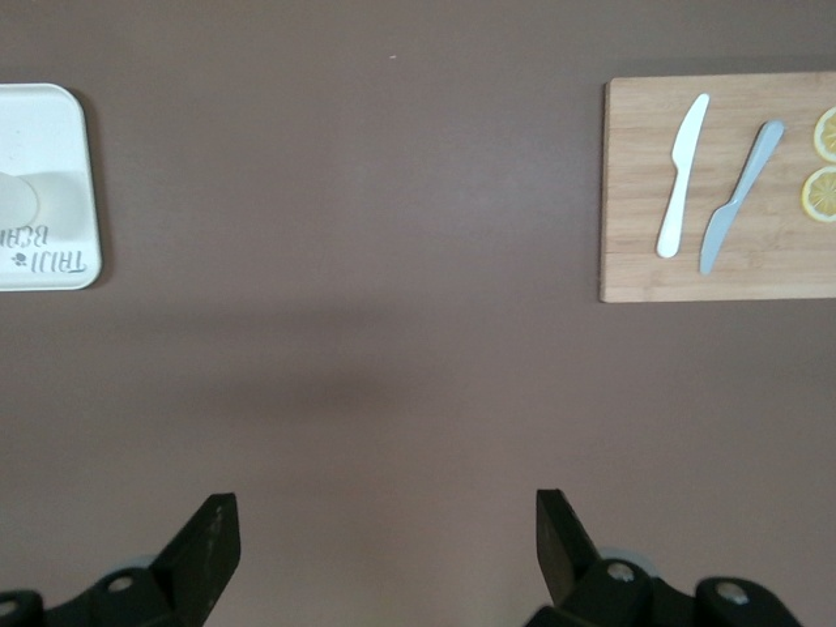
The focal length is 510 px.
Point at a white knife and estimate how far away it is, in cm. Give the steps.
Pixel: (692, 124)
Opposite edges: (663, 256), (695, 100)
Apparent size = sqrt((695 - 663)**2 + (256 - 100)**2) = 159 px
Physical size ~ 16.6 cm
Distance from the camera = focal length * physical size / apparent size = 510 * 16.6 / 159 = 53.2 cm
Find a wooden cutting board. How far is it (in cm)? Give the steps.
Pixel: (776, 254)
Opposite edges: (718, 76), (718, 299)
Apparent size = 299 - 76 = 223 px
Physical size ~ 23.8 cm
Distance from the camera = focal length * physical size / apparent size = 510 * 23.8 / 223 = 54.4 cm
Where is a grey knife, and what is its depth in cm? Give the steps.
Pixel: (771, 133)
Opposite edges: (700, 263), (776, 120)
Apparent size = sqrt((776 - 700)**2 + (263 - 120)**2) = 162 px
Physical size ~ 16.6 cm
Distance from the camera = focal length * physical size / apparent size = 510 * 16.6 / 162 = 52.3 cm
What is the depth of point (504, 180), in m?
0.556
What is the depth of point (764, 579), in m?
0.626
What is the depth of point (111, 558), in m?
0.630
